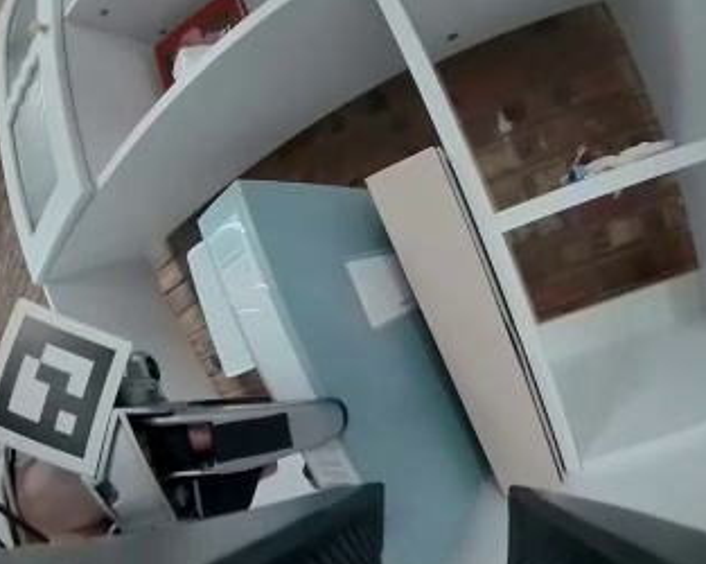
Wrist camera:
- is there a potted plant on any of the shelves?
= No, there's no potted plant in view.
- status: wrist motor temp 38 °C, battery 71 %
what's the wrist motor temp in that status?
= 38 °C
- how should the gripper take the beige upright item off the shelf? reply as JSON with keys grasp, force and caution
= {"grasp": "pinch across its narrow spine", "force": "moderate", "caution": "pull straight out so it doesn't scrape the shelf divider or drag its neighbour"}
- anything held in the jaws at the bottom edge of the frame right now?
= No, the dark jaws at the bottom edge look open with nothing clamped between them.
- Now find how far the beige binder at (452,310) is from the blue binder at (341,335). Measure in inches. Number only.
= 3.4
